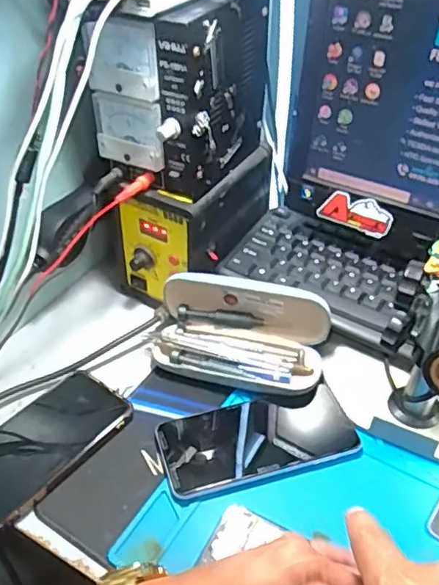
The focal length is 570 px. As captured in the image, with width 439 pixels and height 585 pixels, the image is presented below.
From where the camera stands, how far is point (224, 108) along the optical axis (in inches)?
20.24

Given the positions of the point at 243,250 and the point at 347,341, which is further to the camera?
the point at 243,250

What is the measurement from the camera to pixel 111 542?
1.374ft

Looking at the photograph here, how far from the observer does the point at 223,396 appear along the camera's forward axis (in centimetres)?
52.9

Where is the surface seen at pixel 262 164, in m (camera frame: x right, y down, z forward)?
(0.044, -0.131, 0.612)

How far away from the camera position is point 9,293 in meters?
0.471

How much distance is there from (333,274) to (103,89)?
0.894 feet

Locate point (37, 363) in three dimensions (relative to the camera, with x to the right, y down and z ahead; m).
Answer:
(-0.184, 0.073, 0.564)

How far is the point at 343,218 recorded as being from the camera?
564 mm

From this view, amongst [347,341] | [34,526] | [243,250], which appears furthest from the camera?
[243,250]

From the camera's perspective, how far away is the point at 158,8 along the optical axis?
0.441 m

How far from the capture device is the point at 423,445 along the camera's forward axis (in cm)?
47.2

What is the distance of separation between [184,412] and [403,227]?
26.3 cm

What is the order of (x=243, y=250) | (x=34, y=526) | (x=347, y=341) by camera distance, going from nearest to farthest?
(x=34, y=526) → (x=347, y=341) → (x=243, y=250)

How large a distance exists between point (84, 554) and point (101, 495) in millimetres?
51

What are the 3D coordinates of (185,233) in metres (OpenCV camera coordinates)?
(-0.033, -0.053, 0.540)

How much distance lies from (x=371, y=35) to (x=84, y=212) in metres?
0.288

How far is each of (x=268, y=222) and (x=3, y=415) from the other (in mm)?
339

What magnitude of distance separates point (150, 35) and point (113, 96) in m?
0.062

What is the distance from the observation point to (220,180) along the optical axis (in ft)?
1.798

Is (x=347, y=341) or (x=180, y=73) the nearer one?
(x=180, y=73)

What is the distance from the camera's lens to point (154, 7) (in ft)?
1.439
